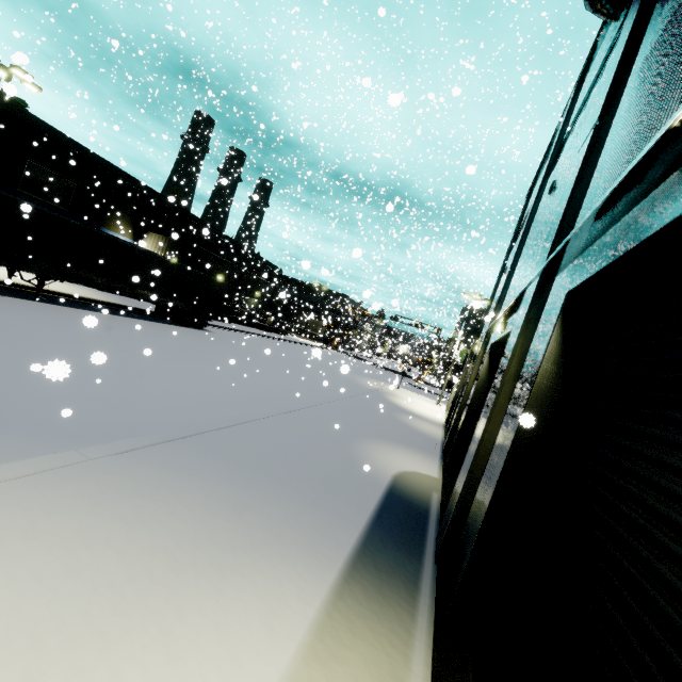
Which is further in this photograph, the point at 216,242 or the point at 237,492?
the point at 216,242

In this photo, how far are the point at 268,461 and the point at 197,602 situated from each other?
358 centimetres

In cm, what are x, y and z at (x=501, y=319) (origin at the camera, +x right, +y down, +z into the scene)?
(450, -61, 958)

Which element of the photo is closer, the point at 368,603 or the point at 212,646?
the point at 212,646

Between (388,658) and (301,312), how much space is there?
228 ft

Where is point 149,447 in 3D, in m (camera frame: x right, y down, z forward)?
(-3.27, 1.81, 5.84)

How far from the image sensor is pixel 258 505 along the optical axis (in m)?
5.27

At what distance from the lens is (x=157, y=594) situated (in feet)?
10.6

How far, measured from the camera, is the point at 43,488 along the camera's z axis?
159 inches

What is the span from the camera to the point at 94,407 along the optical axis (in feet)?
23.5

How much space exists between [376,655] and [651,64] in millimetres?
7437

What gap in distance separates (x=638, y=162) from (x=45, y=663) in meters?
5.61

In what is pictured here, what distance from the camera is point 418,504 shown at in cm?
745

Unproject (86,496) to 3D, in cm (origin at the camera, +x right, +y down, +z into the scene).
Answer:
(-312, 190, 418)

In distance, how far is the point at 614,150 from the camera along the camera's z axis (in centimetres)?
447

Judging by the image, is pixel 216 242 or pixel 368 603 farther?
pixel 216 242

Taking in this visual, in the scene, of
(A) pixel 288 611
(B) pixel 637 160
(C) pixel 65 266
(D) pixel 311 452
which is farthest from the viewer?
(C) pixel 65 266

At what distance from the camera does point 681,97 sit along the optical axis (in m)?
2.87

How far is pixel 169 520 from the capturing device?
426cm

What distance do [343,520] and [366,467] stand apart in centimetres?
98

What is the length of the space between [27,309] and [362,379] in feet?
76.1

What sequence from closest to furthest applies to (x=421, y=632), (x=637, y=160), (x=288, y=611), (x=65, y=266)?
(x=637, y=160)
(x=288, y=611)
(x=421, y=632)
(x=65, y=266)

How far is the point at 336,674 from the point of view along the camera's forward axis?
3084 mm
